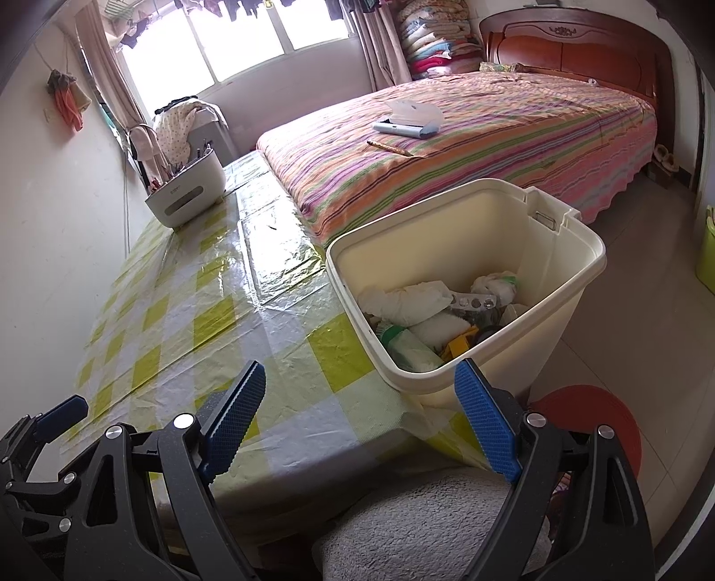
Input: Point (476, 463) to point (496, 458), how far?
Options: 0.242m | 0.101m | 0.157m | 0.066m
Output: 0.101m
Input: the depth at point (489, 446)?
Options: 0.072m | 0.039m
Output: 0.072m
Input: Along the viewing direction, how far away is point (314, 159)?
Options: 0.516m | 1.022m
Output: 0.516m
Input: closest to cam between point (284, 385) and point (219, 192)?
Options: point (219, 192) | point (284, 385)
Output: point (284, 385)
